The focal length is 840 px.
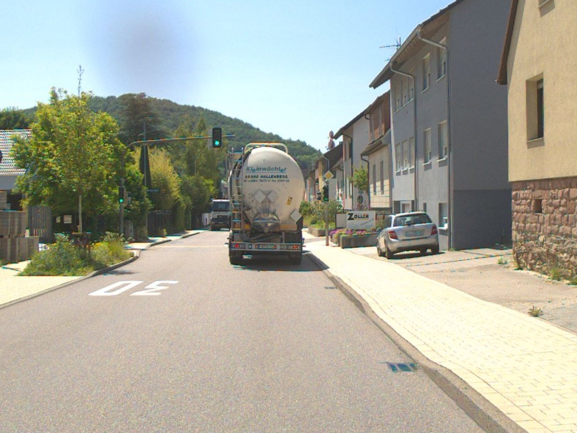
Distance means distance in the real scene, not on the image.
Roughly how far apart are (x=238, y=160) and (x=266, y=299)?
1063 centimetres

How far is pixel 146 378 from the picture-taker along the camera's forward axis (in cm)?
839

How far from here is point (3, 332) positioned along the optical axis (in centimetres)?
1211

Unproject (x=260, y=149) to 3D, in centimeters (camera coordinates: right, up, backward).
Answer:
(-90, 204, -2696)

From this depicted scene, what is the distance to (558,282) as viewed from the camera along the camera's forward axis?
16.9 meters

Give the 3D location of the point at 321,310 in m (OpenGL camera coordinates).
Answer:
(0.58, -1.59, -14.82)

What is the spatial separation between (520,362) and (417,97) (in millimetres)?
26936

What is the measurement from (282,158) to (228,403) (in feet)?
65.6

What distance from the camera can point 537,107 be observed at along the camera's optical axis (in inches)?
771

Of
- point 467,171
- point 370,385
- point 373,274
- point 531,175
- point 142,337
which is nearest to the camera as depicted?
point 370,385

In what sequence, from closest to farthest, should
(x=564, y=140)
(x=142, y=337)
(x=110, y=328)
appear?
(x=142, y=337) → (x=110, y=328) → (x=564, y=140)

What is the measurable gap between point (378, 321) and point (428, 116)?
2034 centimetres

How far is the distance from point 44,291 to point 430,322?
32.0 feet

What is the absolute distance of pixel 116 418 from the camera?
21.8 ft

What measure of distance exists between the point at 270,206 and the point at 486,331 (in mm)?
16238

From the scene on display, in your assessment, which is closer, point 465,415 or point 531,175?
point 465,415

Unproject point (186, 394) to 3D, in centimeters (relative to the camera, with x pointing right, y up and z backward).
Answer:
(-92, -153, -757)

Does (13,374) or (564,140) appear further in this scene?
(564,140)

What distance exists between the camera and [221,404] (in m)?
7.18

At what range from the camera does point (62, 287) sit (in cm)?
1943

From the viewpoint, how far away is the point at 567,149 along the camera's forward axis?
55.7 ft

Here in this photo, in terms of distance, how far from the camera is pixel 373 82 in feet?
134

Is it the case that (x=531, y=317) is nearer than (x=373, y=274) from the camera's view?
Yes
